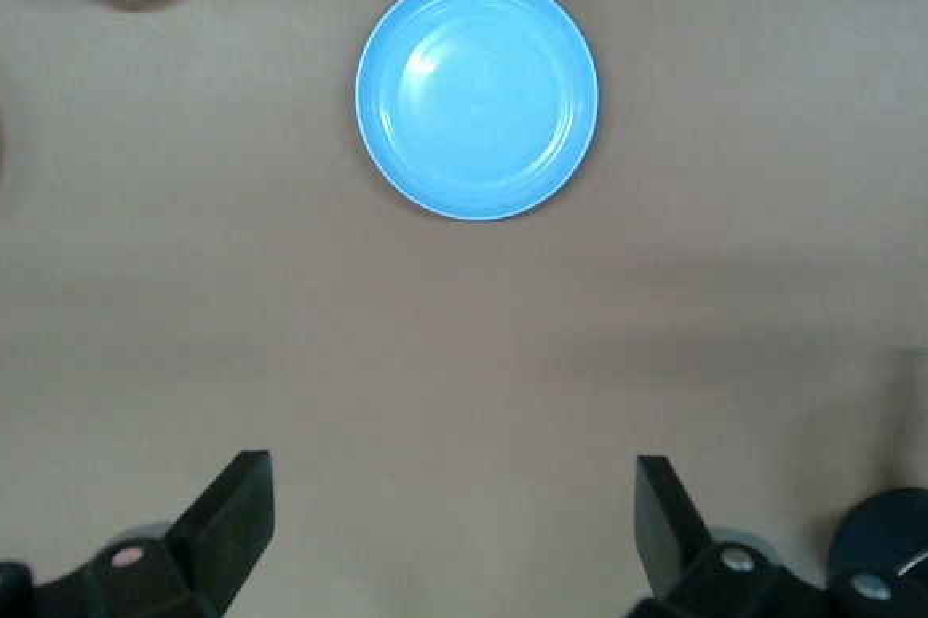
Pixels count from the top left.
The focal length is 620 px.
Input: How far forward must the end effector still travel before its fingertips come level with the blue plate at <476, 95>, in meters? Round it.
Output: 0.37 meters.
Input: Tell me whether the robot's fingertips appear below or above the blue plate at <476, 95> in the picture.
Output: Below.
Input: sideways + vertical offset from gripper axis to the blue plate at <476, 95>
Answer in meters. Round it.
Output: 0.01 meters to the left, 0.14 meters up.
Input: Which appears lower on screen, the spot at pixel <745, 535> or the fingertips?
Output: The spot at pixel <745, 535>.
